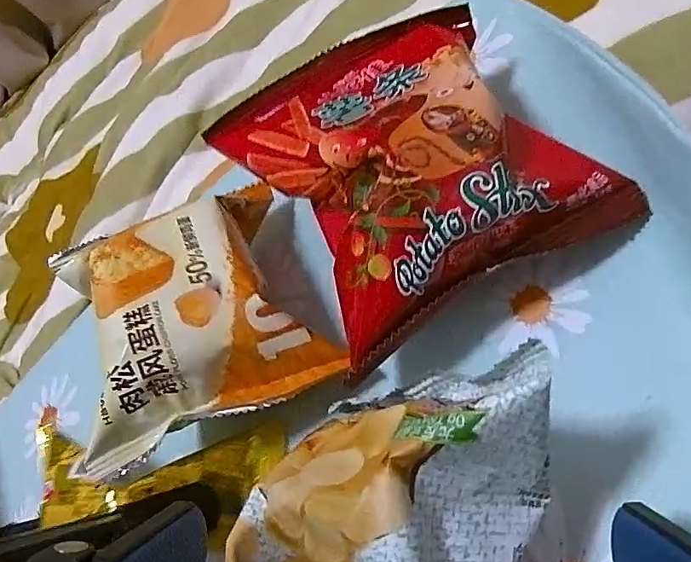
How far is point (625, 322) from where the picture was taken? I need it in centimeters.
around 18.6 centimeters
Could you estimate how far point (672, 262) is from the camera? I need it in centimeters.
around 18.1 centimeters
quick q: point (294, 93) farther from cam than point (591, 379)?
yes
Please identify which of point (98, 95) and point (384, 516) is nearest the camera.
point (384, 516)
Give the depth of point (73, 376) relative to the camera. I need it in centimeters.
around 31.4 centimeters
